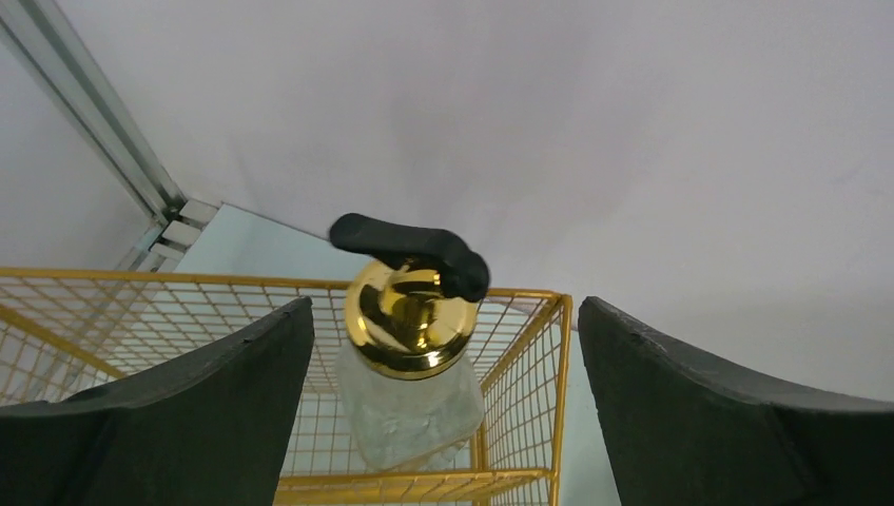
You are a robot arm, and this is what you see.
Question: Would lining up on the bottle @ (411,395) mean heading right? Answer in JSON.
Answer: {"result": false}

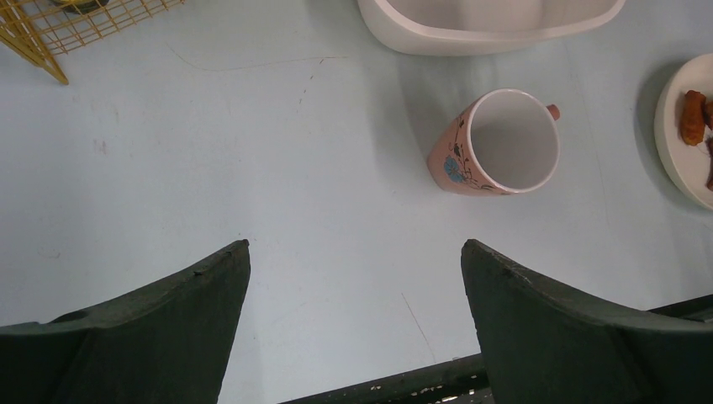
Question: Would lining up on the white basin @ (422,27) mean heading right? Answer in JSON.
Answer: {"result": true}

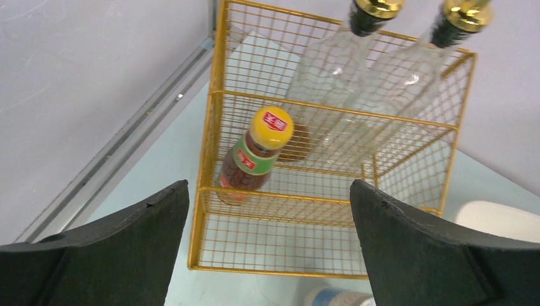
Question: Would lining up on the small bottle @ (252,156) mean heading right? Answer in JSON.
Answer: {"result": false}

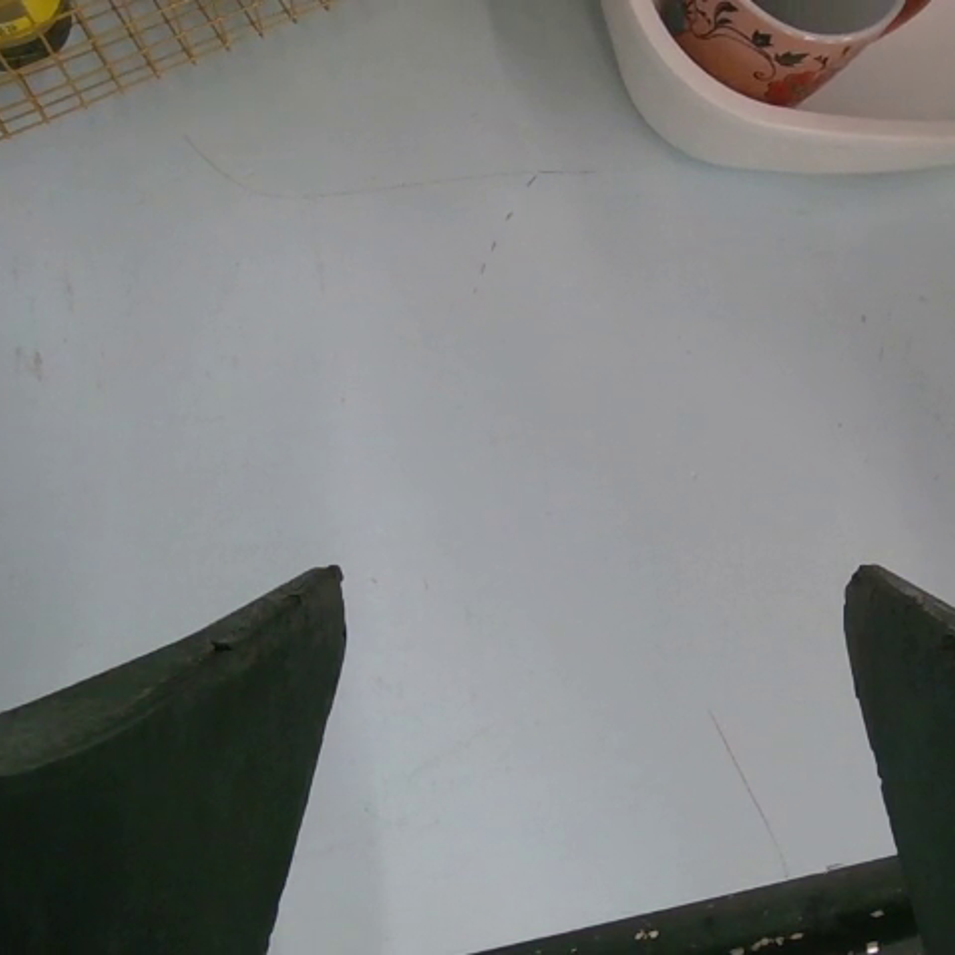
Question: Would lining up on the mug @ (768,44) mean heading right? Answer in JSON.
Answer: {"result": true}

